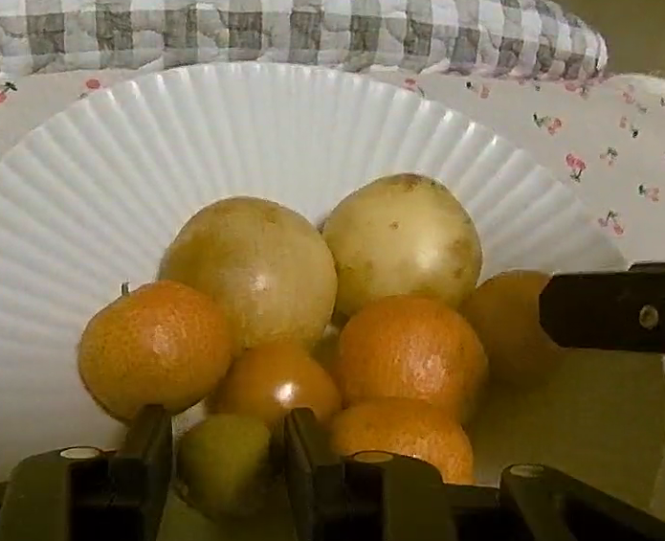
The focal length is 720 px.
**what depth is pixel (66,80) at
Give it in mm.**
It's about 280 mm away.

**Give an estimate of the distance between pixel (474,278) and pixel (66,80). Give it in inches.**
About 7.3 in apart.

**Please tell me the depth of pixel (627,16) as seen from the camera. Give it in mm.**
Depth: 1492 mm.

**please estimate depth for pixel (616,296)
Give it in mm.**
Looks like 146 mm.

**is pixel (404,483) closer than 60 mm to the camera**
no

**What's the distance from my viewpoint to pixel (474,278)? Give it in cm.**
Pixel (474,278) sits about 21.9 cm away.

